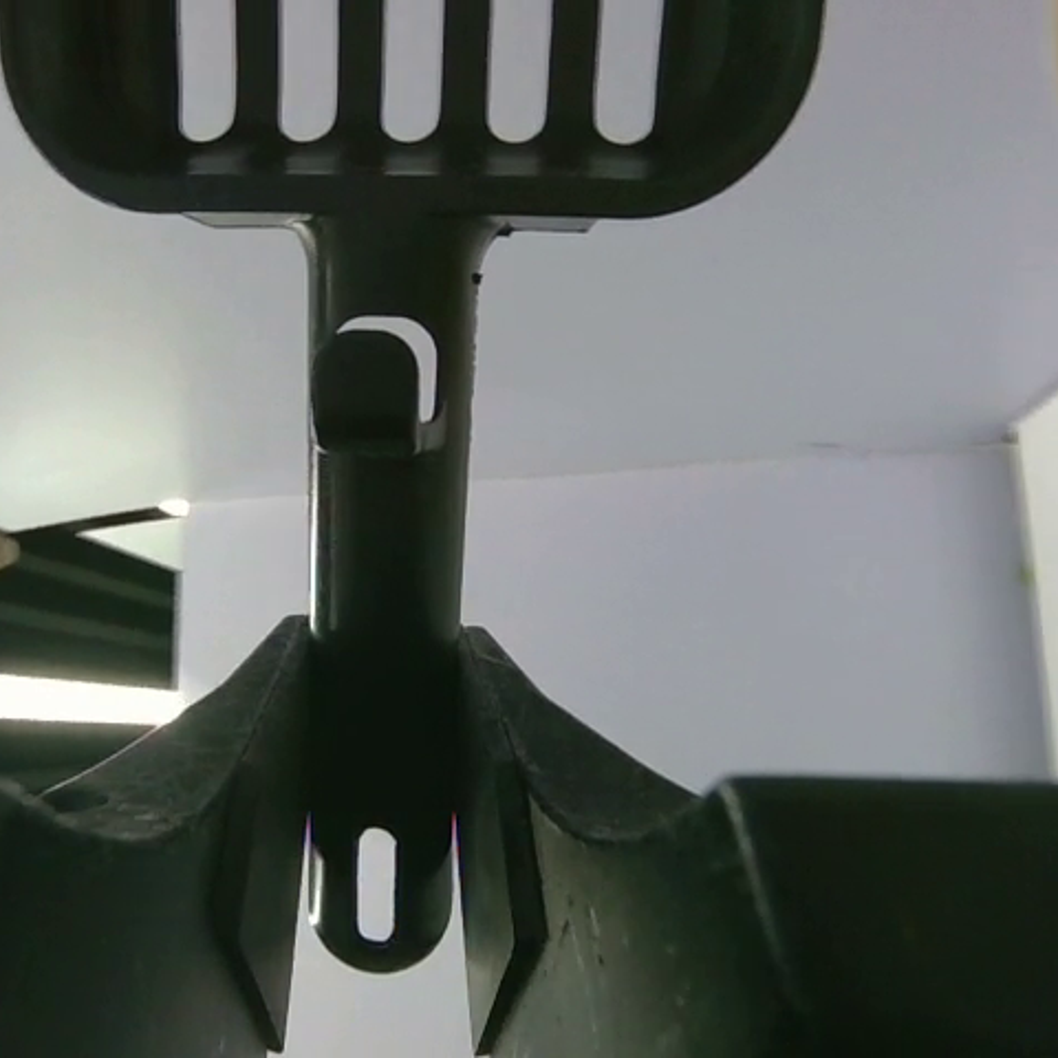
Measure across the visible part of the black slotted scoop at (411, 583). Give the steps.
Real span ≈ 12.0 cm
Edges: (411, 144), (411, 964)
Span in pixels = 964 - 144 = 820 px
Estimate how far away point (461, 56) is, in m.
0.120
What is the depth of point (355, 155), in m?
0.122
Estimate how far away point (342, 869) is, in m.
0.129
